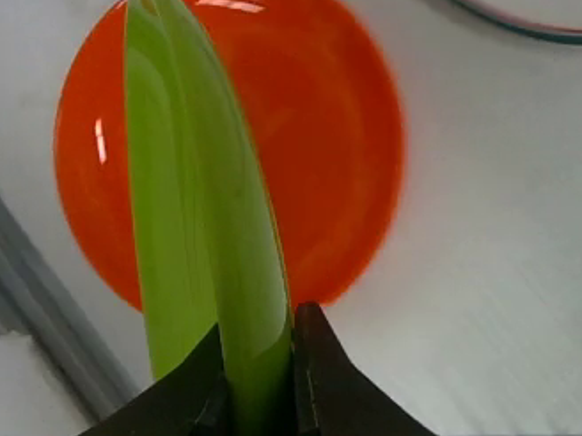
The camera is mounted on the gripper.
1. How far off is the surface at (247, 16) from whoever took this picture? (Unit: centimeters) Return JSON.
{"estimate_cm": 28.6}
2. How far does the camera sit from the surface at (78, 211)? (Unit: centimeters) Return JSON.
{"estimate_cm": 30.5}
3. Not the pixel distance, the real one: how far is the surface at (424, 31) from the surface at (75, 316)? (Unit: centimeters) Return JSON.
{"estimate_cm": 20.0}
